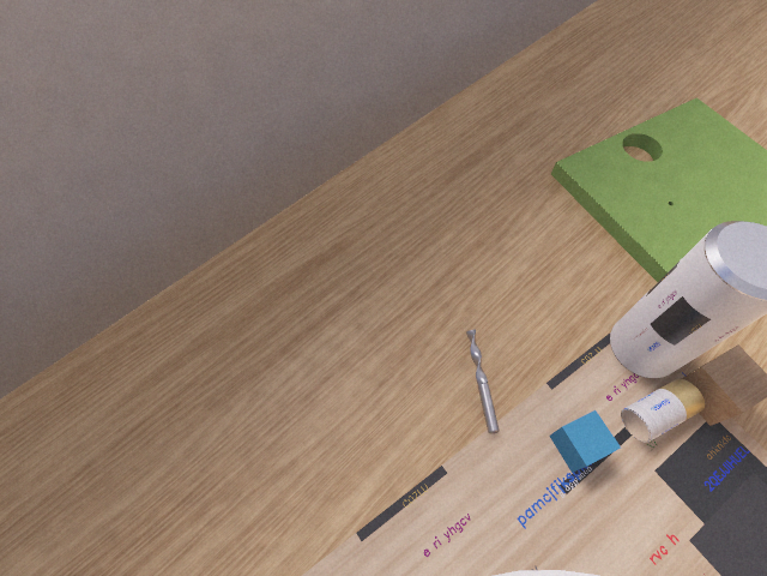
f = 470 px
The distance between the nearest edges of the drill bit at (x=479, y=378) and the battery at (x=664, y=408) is 9.0 cm.
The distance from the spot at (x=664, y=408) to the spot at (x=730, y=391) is 4.4 cm.
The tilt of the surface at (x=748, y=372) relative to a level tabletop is 0 degrees.
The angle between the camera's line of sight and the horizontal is 60 degrees.
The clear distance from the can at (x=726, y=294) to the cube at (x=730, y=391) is 0.7 cm.
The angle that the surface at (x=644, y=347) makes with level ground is 90 degrees.
